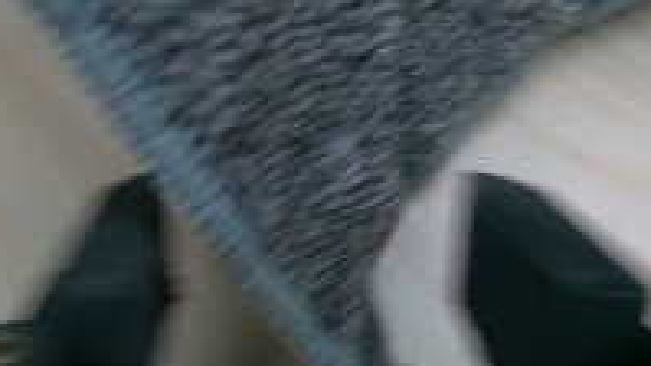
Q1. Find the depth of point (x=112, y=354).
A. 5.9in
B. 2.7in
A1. B. 2.7in

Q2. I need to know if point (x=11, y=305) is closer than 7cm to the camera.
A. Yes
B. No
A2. B. No

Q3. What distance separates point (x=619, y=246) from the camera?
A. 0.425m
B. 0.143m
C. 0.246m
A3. B. 0.143m

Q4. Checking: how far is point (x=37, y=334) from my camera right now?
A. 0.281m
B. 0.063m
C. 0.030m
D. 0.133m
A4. B. 0.063m

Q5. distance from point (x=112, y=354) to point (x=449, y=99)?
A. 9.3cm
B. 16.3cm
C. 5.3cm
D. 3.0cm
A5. A. 9.3cm

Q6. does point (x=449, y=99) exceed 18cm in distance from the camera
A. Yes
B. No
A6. B. No

